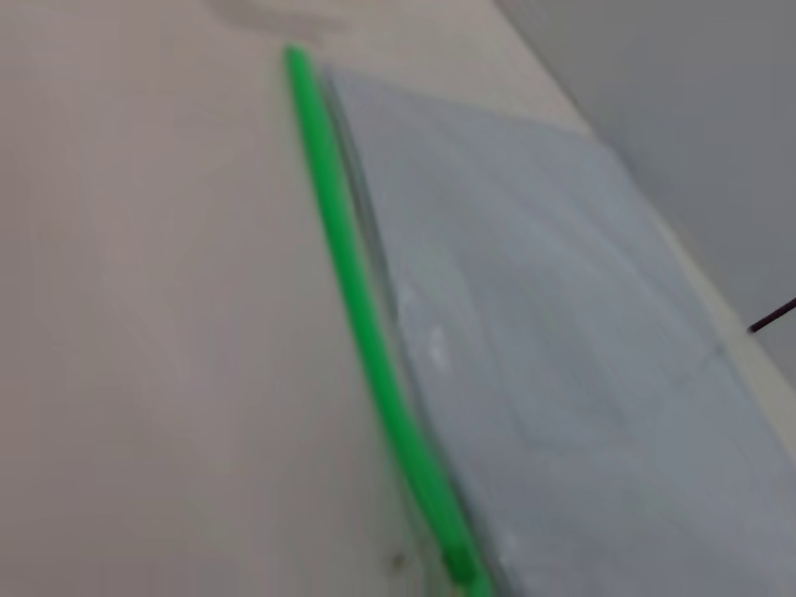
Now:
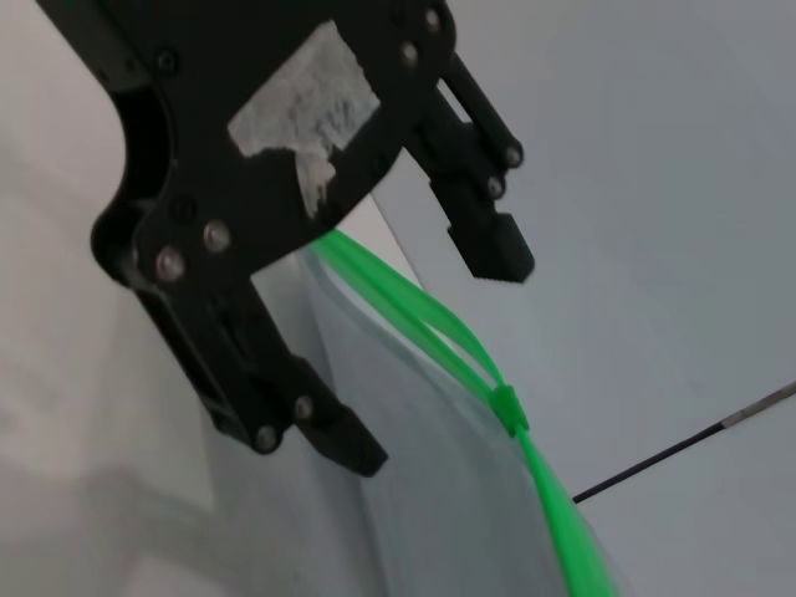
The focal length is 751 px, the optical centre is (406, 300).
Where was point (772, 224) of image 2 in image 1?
out of view
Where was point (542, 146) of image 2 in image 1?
out of view
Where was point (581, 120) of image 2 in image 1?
out of view
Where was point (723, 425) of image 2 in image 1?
out of view
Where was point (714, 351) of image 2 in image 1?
out of view
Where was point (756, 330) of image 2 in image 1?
out of view
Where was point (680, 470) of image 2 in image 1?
out of view
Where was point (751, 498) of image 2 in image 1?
out of view
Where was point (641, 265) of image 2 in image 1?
out of view
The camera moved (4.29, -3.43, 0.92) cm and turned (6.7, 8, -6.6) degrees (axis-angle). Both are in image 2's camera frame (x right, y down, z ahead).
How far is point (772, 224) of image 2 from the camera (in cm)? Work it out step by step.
Same point in image 1: out of view, so can't triangulate
Estimated depth ≈ 35.6 cm
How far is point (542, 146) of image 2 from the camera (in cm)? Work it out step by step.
Same point in image 1: out of view, so can't triangulate
Estimated depth ≈ 42.9 cm
